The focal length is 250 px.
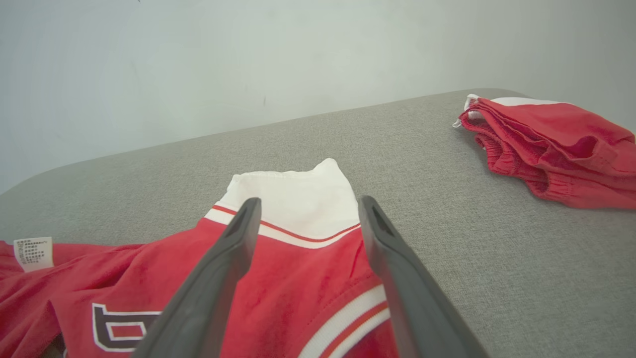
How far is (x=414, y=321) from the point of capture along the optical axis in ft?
0.199

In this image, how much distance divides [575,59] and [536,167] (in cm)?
60.6

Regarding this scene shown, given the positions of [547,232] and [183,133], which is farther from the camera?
[183,133]

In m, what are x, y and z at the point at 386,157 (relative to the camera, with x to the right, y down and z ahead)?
(0.077, -0.046, 0.280)

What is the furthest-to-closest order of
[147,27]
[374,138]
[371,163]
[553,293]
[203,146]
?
[147,27] > [203,146] > [374,138] > [371,163] > [553,293]

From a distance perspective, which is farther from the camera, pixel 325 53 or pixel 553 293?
pixel 325 53

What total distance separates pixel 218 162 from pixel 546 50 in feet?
2.398

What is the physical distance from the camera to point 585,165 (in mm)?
172

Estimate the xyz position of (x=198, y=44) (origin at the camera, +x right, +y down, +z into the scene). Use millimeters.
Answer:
(-261, -327, 511)

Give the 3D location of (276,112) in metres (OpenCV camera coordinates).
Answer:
(-0.108, -0.209, 0.602)

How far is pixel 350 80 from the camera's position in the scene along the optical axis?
1.838 ft

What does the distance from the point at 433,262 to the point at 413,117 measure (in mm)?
245

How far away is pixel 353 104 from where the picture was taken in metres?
0.591

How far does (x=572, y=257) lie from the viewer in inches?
6.49

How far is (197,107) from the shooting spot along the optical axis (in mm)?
590

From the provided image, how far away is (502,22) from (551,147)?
485 mm

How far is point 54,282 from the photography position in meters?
0.179

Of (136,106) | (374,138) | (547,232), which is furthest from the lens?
(136,106)

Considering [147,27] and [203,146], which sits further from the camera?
[147,27]

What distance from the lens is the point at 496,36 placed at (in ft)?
1.663

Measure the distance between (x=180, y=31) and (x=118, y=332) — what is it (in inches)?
22.71

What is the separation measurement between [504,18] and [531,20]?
61mm

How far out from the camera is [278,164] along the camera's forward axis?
12.00 inches
